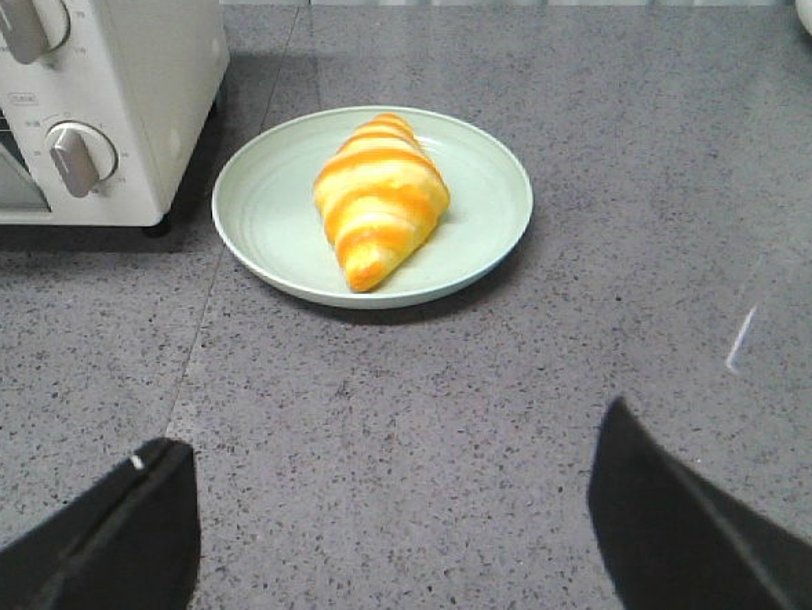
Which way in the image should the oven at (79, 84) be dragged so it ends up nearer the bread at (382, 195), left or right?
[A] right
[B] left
A
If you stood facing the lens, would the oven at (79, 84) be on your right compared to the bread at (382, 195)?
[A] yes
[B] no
A
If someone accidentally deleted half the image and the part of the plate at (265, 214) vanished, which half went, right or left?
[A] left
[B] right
A
